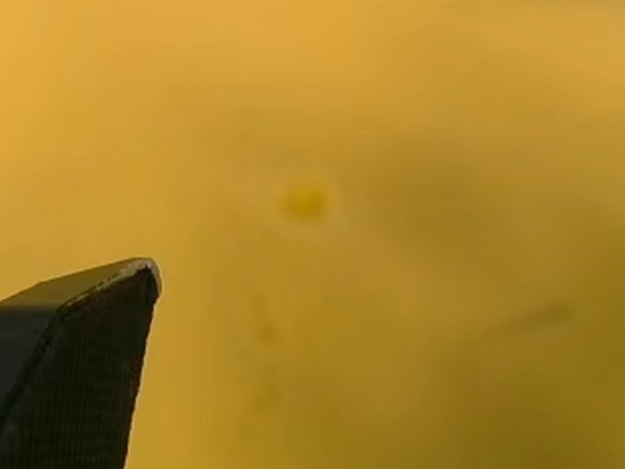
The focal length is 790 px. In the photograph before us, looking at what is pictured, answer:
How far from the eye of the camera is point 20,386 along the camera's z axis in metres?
0.066

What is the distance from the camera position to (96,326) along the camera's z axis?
8.3 centimetres

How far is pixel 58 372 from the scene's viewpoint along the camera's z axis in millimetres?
72

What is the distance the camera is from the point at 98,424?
0.083 metres

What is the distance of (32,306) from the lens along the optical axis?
76 mm

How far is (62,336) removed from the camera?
7.3 cm

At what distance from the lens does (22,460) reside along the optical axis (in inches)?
2.60
